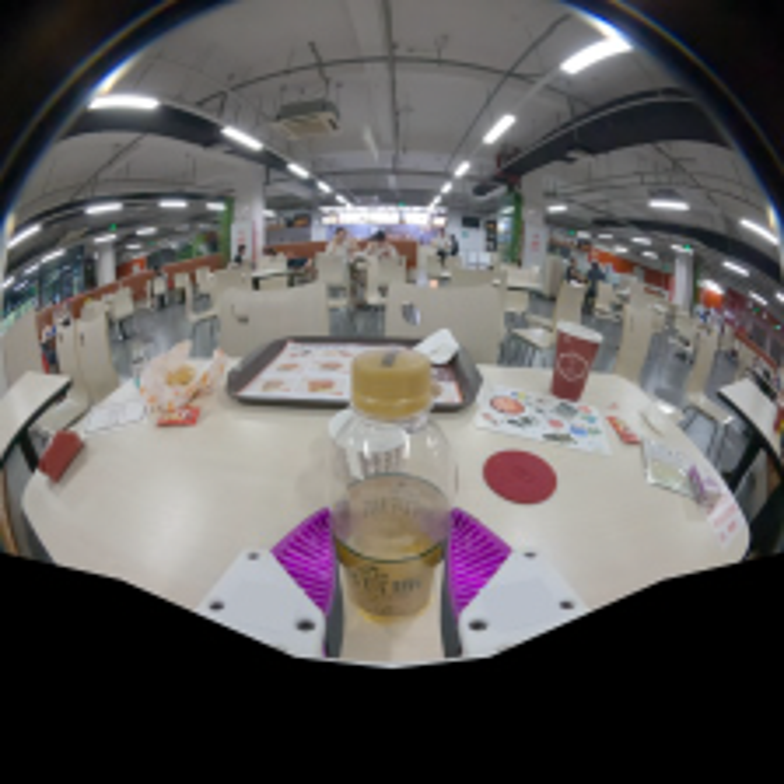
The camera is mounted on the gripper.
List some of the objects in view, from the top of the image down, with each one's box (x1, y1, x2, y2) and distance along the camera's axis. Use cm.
1. beige chair: [315, 252, 350, 308]; 360.1 cm
2. beige chair: [452, 270, 497, 287]; 162.8 cm
3. beige chair: [217, 280, 329, 357]; 80.0 cm
4. beige chair: [186, 280, 217, 340]; 230.2 cm
5. beige chair: [385, 284, 504, 364]; 84.0 cm
6. beige chair: [612, 304, 651, 385]; 114.8 cm
7. red paper cup: [553, 322, 602, 402]; 42.5 cm
8. crumpled white napkin: [413, 329, 458, 364]; 58.8 cm
9. crumpled food wrapper: [140, 340, 228, 413]; 38.0 cm
10. colorful printed paper sheet: [242, 343, 462, 402]; 52.3 cm
11. colorful printed paper sheet: [476, 388, 612, 455]; 44.3 cm
12. red sauce packet: [158, 406, 200, 427]; 37.2 cm
13. red sauce packet: [606, 416, 640, 444]; 40.0 cm
14. red round coaster: [483, 452, 556, 504]; 31.1 cm

